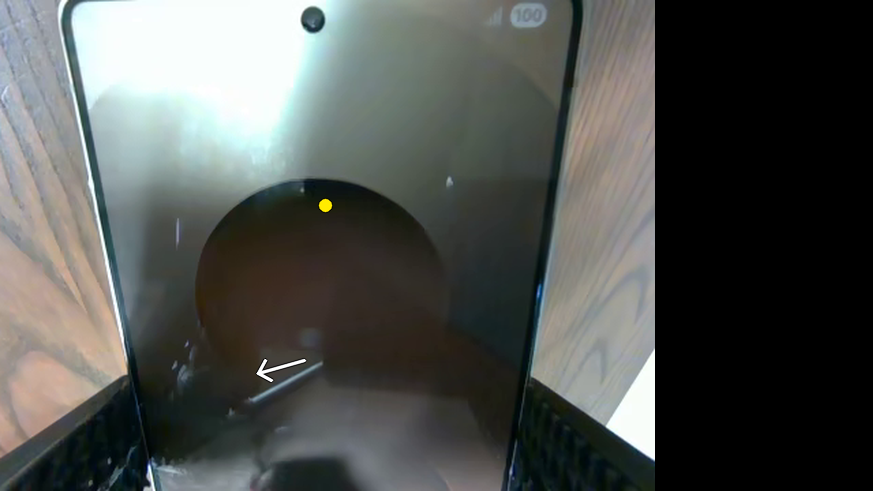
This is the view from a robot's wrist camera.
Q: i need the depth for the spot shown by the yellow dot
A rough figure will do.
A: 73 mm
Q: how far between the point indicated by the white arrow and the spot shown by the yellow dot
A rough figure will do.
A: 36 mm
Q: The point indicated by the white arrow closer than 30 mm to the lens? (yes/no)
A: No
